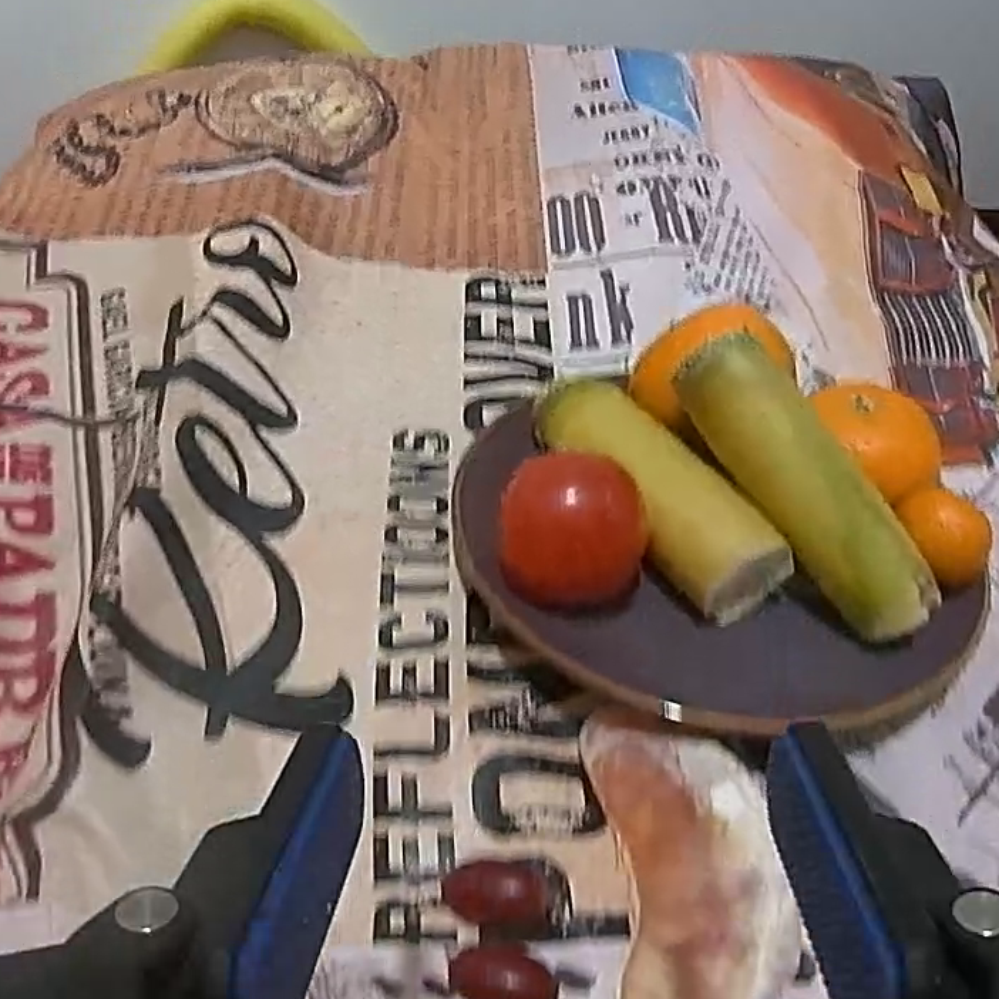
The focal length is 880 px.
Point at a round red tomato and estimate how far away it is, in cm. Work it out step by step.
Location: (571, 521)
Edge pixels: (572, 453), (572, 608)
Size in pixels = 608 - 453 = 155 px
Real size ≈ 4.7 cm
Distance = focal length · real size / size in pixels = 880 · 4.7 / 155 = 26.7 cm
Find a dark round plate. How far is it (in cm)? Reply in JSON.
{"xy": [784, 663], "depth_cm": 27.0}
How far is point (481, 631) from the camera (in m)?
0.280
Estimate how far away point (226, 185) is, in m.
0.417
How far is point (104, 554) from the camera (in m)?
0.267
